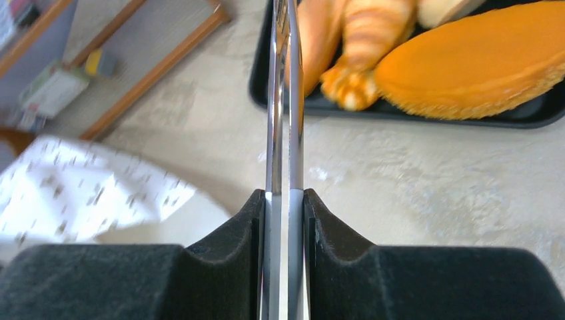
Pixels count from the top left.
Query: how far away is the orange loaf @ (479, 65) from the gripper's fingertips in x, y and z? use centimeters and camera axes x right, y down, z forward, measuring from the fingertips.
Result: (16.8, -10.2, 9.8)
